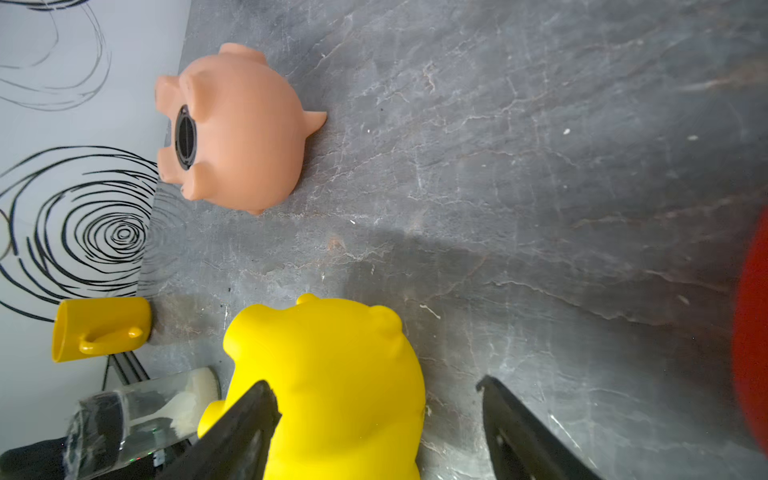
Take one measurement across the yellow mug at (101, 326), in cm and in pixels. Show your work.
Physical size: about 8.3 cm
Edges: (100, 298), (102, 355)
Apparent size = sqrt((102 - 100)^2 + (355 - 298)^2) = 57 px
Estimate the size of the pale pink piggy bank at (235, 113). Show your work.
Physical size: about 11.8 cm
Edges: (195, 200), (263, 54)
Apparent size = sqrt((263 - 195)^2 + (200 - 54)^2) = 161 px
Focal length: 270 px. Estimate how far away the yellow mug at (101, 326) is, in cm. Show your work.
Distance from the camera = focal length * physical size / apparent size = 270 * 8.3 / 57 = 39.3 cm
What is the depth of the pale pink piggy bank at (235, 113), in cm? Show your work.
Distance from the camera = focal length * physical size / apparent size = 270 * 11.8 / 161 = 19.8 cm
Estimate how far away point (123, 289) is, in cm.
54.9
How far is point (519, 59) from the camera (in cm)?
16.1
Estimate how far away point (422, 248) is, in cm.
18.4
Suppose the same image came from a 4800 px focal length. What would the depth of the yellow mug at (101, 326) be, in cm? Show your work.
Distance from the camera = focal length * physical size / apparent size = 4800 * 8.3 / 57 = 698.9 cm
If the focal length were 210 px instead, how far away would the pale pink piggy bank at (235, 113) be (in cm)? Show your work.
Distance from the camera = focal length * physical size / apparent size = 210 * 11.8 / 161 = 15.4 cm
